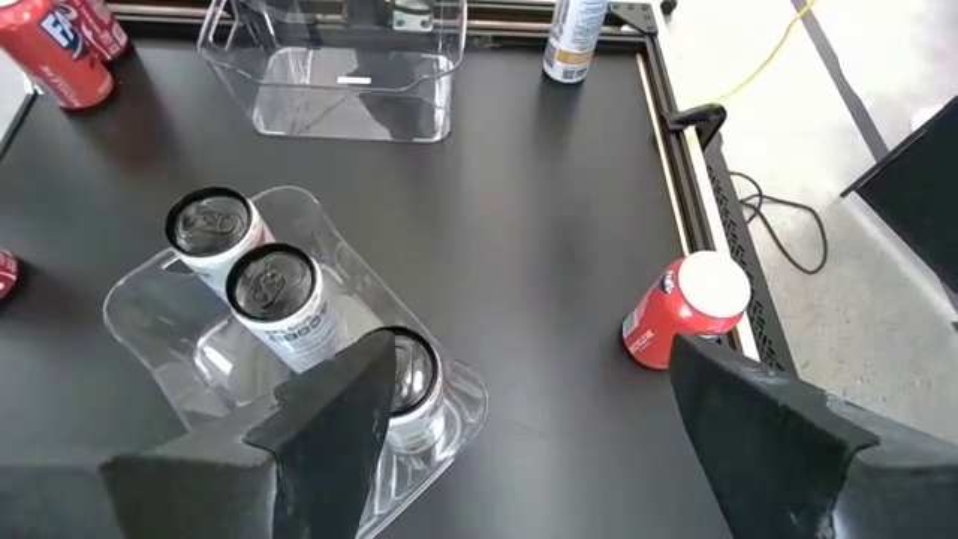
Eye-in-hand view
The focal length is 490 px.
**Question:** Should the gripper move to the right or to the left in order to line up with the silver can seen at (214, 226)?
**Answer:** Left.

**Question:** Would the fingers be to the right of the red soda can seen at (693, 301) in this picture?
**Answer:** No.

**Question:** Would advancing the gripper 0.4 m along its pointing direction carry the fingertips beyond the point level with the red soda can seen at (693, 301)?
**Answer:** Yes.

